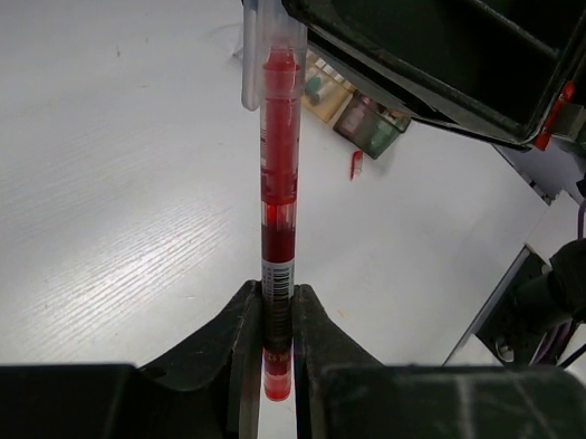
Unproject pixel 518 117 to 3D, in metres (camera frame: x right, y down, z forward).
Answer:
(0.062, -0.028, 0.121)

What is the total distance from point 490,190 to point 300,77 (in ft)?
2.10

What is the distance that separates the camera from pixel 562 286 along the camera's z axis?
48.7 cm

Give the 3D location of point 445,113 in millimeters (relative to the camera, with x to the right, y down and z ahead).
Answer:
(43, -30, 123)

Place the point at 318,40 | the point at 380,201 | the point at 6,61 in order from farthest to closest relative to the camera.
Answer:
the point at 380,201, the point at 6,61, the point at 318,40

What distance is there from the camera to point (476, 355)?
49.8cm

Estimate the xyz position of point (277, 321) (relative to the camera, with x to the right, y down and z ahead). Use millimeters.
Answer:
(-5, 31, 131)

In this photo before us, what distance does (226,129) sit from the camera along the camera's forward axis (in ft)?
1.68

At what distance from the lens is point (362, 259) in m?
0.50

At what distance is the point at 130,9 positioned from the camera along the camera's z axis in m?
0.55

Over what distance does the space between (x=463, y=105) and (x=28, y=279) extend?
356 mm

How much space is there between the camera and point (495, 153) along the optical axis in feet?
2.38

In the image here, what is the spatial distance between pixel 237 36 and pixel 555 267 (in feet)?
1.62

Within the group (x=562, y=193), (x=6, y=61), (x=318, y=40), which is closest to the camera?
(x=318, y=40)

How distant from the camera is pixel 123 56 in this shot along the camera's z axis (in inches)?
19.80

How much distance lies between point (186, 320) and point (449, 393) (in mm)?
375

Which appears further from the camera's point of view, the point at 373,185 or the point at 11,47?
the point at 373,185

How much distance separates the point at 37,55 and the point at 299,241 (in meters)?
0.33

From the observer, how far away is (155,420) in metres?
0.05

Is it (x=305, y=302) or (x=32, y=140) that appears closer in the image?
(x=305, y=302)

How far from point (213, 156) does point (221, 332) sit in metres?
0.41

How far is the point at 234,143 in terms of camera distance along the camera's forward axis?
506 mm

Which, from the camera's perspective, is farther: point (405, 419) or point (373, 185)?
point (373, 185)
